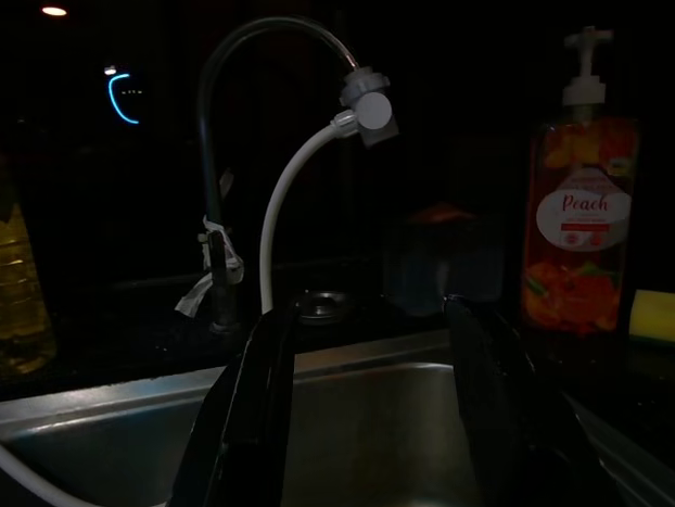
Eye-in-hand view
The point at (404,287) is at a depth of 52.3 cm.
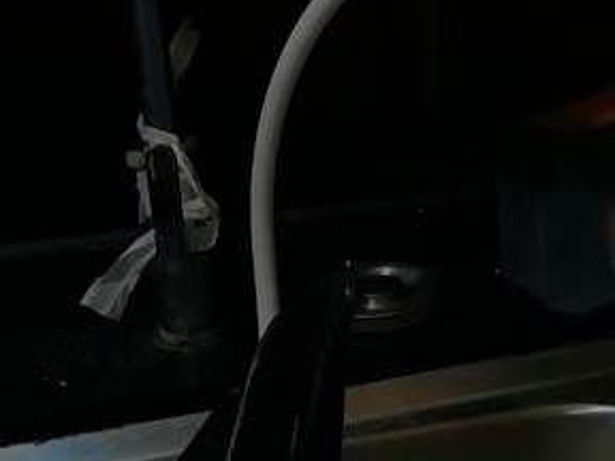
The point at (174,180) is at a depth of 43.2 cm.
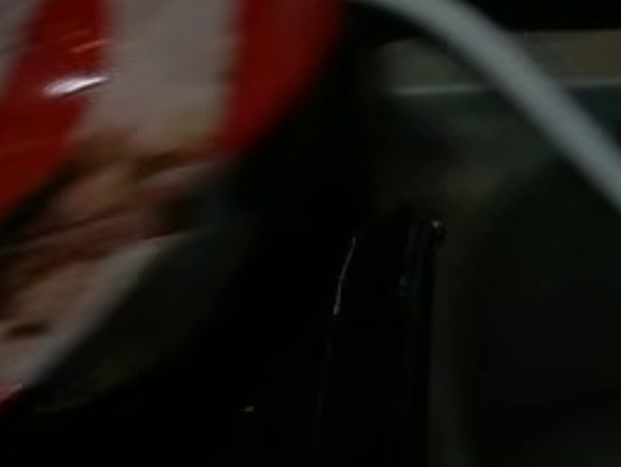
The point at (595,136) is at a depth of 29.6 cm.
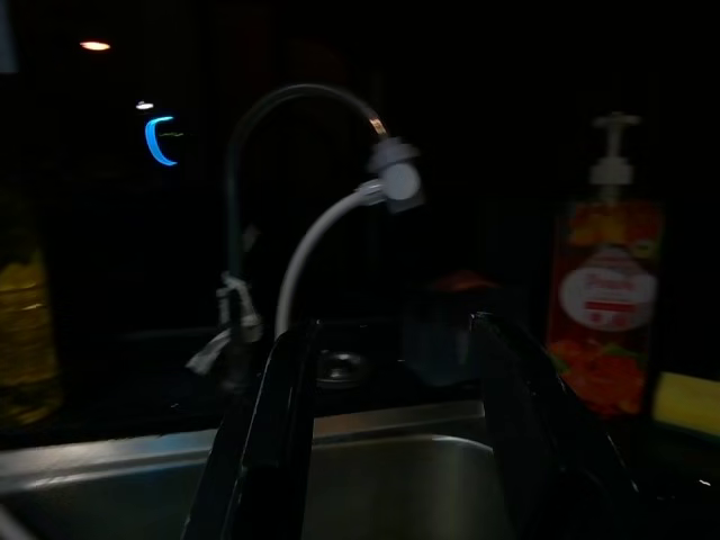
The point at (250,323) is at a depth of 44.1 cm.
